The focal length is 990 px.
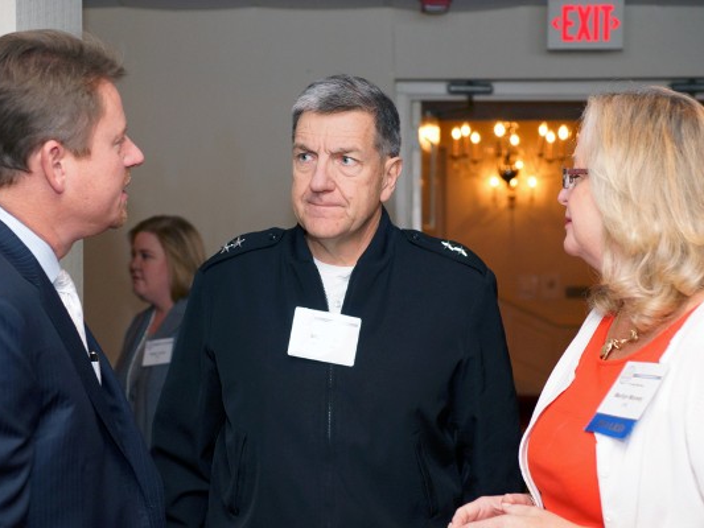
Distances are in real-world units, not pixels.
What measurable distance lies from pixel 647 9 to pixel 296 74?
1.83 meters

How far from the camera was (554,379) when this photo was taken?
1968 mm

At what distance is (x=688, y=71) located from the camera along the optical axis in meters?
5.05

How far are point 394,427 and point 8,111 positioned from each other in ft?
3.56

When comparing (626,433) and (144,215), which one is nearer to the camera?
(626,433)

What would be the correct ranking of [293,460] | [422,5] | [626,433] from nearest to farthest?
[626,433]
[293,460]
[422,5]

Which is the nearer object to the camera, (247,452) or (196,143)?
(247,452)

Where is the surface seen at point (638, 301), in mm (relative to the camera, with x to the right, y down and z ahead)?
(498, 65, 1718)

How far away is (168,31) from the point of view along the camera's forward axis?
5.25 m

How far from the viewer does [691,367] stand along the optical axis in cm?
156

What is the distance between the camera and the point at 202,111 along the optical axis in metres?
5.29

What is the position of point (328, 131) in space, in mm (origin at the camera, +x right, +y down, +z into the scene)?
(-56, -311, 2321)

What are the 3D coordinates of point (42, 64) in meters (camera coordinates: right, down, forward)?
(-0.53, -0.35, 1.72)

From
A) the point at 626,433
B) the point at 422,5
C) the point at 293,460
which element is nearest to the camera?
the point at 626,433

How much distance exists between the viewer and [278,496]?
2209 millimetres

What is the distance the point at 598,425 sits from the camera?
167cm

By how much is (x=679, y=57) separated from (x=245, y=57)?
2249 millimetres

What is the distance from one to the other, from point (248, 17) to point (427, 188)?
6.08 ft

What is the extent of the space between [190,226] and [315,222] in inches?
95.3

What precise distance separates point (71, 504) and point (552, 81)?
13.0ft

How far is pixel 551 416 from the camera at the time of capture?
73.9 inches

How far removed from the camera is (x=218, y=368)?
7.74 feet
